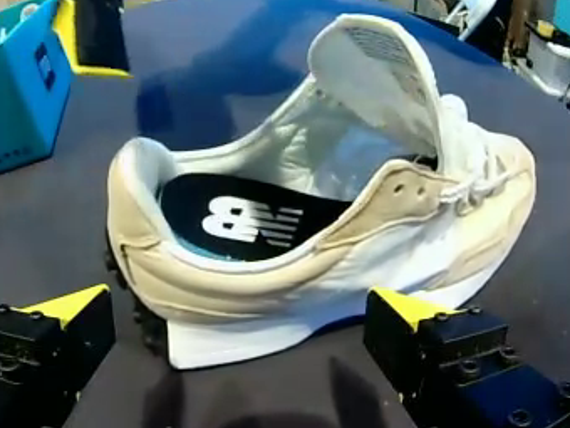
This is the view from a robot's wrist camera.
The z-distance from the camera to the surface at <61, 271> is 0.229m.
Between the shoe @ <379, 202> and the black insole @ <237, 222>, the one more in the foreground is the shoe.
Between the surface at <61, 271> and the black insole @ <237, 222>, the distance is 0.163m.
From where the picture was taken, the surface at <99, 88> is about 0.427m away.
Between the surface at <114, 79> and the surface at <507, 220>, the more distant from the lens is the surface at <114, 79>.
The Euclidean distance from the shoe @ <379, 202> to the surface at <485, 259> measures 0.105m.
